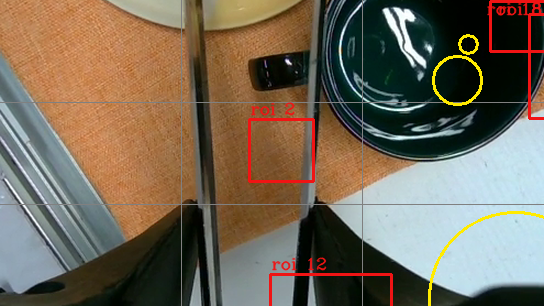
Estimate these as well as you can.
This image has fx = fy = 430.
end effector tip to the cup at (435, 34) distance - 152 millimetres
